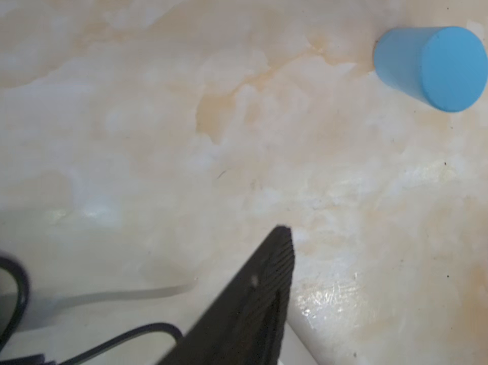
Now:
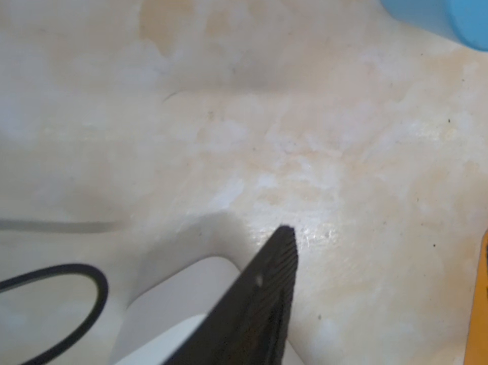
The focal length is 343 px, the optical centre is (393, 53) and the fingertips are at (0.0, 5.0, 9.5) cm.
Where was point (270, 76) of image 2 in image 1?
[296, 147]
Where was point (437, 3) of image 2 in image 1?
[415, 80]
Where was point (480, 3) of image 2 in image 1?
[444, 80]
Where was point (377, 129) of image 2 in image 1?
[385, 178]
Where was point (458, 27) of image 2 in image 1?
[430, 98]
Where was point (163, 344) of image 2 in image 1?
out of view
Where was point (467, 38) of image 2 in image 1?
[439, 105]
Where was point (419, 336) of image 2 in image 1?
[446, 363]
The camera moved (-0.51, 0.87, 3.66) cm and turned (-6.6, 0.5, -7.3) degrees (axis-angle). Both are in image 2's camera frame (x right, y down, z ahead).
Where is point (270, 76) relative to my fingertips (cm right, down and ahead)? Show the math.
Same point in image 1: (296, 147)
Lens distortion: small, but non-square pixels can throw off triangulation
Depth by eye ≈ 12.9 cm
Right of the camera = (x − centre x) × depth / focal length = (270 − 393) × 12.9 / 343 = -4.6 cm
Down from the camera = (y − centre y) × depth / focal length = (76 − 53) × 12.9 / 343 = 0.9 cm
Offset = (right, down, depth) − fingertips = (-4.6, 0.9, 12.9) − (0.0, 5.0, 9.5) = (-4.6, -4.1, 3.4) cm
Between the fingers? no
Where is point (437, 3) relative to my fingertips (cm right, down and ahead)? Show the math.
Same point in image 1: (415, 80)
Lens distortion: small, but non-square pixels can throw off triangulation
Depth by eye ≈ 8.8 cm
Right of the camera = (x − centre x) × depth / focal length = (437 − 393) × 8.8 / 343 = 1.1 cm
Down from the camera = (y − centre y) × depth / focal length = (3 − 53) × 8.8 / 343 = -1.3 cm
Offset = (right, down, depth) − fingertips = (1.1, -1.3, 8.8) − (0.0, 5.0, 9.5) = (1.1, -6.3, -0.7) cm
Between the fingers? no
